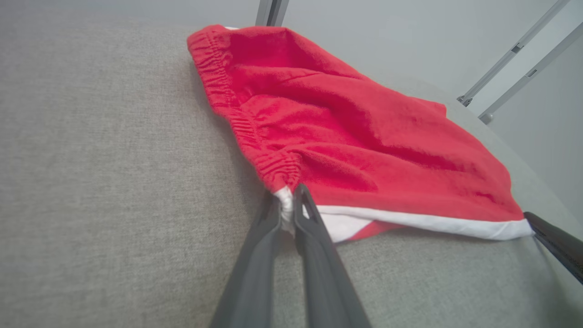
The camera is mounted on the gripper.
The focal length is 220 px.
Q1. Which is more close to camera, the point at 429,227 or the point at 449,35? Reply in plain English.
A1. Looking at the point at 429,227 and the point at 449,35, what sits nearer the lens is the point at 429,227.

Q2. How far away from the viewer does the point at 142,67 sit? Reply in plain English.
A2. By my estimate, the point at 142,67 is 172 millimeters from the camera.

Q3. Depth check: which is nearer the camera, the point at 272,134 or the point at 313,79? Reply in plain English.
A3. For the point at 272,134 versus the point at 313,79, closer to the camera is the point at 272,134.

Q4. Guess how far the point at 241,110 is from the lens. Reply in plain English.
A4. The point at 241,110 has a depth from the camera of 159 millimeters.

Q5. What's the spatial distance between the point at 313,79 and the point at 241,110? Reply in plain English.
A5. Straight-line distance, the point at 313,79 to the point at 241,110: 62 millimeters.

